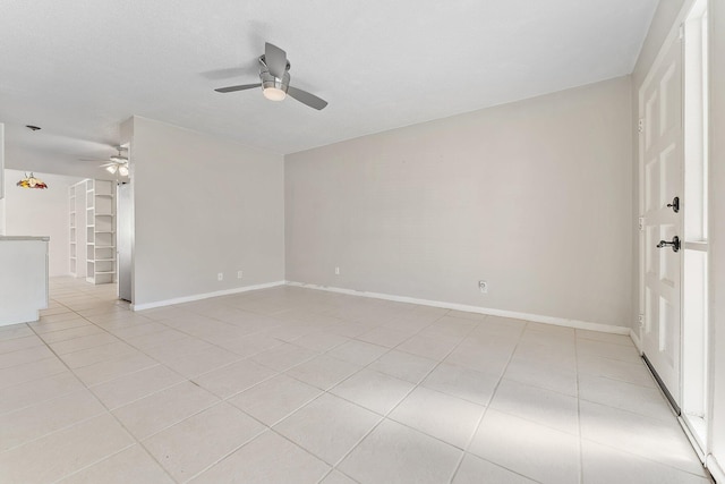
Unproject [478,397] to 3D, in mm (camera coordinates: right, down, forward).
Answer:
(735, 983, 1803)

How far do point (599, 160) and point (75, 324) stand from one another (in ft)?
19.7

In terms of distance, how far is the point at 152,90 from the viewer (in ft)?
10.1

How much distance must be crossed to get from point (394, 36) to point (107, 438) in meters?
3.15

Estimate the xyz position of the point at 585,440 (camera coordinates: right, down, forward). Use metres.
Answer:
(1.11, 0.98, 1.41)

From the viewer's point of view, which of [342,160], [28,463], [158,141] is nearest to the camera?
[28,463]

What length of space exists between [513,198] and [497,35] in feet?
5.72

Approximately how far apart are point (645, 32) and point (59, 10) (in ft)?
14.2

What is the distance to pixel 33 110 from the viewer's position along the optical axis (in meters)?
3.53

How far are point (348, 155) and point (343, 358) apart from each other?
11.4ft

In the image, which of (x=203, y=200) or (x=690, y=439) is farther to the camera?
(x=203, y=200)

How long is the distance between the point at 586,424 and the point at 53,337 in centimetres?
452

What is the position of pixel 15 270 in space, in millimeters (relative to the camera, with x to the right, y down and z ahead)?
(-4014, 327, 3291)

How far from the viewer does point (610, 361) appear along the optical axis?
228cm

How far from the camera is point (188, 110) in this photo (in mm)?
3633

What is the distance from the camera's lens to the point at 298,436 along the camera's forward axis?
144cm

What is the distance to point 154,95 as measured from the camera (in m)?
3.21

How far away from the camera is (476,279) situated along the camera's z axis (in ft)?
12.0

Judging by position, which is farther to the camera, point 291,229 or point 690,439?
point 291,229

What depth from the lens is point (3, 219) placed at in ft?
21.1

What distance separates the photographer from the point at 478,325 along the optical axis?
124 inches

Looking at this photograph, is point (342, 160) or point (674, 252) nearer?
point (674, 252)

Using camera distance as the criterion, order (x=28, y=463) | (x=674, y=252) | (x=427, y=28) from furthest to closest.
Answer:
1. (x=427, y=28)
2. (x=674, y=252)
3. (x=28, y=463)
